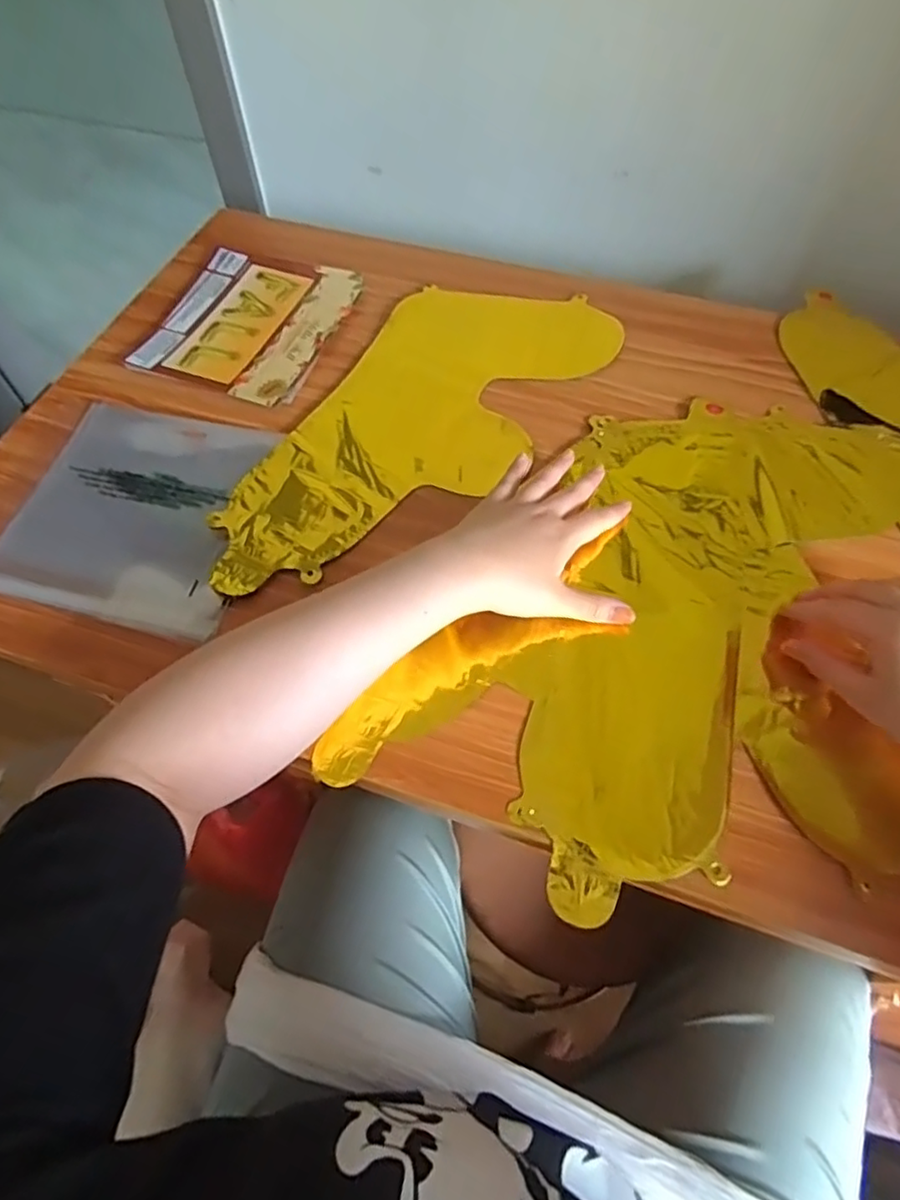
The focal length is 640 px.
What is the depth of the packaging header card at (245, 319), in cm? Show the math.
Edge pixels: (125, 362), (360, 278)
Actual size ≈ 24.7 cm
Size in the image = √((360 - 125)² + (362 - 278)²) = 250 px
Distance from the camera = focal length · actual size / size in the image = 640 · 24.7 / 250 = 63.2 cm
